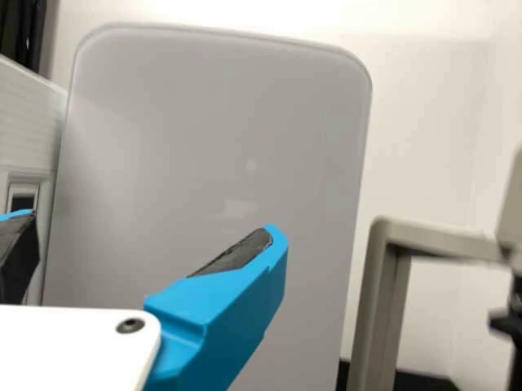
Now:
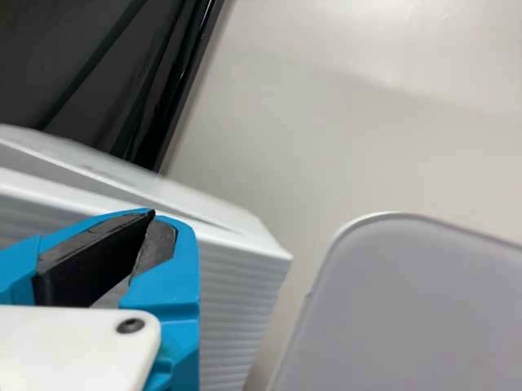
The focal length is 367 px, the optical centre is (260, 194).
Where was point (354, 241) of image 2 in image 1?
[87, 50]
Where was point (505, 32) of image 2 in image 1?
out of view
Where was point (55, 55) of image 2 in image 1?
out of view
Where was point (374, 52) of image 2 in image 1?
out of view
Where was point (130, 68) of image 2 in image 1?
out of view
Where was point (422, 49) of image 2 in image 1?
out of view
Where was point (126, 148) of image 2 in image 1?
out of view
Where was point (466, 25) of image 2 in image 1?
out of view
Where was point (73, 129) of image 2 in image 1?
out of view
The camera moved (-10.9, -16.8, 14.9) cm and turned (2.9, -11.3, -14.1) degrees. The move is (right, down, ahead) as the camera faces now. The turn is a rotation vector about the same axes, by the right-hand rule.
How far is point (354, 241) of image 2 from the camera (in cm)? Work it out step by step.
Same point in image 1: (87, 50)
Lens distortion: small
Corrected for the turn = (87, 50) rotated by (-2.9, 11.3, 14.1) degrees = (205, 52)
Parallax in y = 52 − 241 = -189 px
Pixels from centre = 52 − 194 = -142 px
Depth = (focal length × move down − pixels from centre × move ahead) / parallax = (367 × (-16.8) − (-142) × 14.9) / (-189) = (-6165.6 − (-2115.8)) / (-189) = -4049.8 / (-189) = 21.4 cm
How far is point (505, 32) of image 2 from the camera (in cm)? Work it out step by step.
Same point in image 1: out of view, so can't triangulate
Estimated depth ≈ 73.1 cm
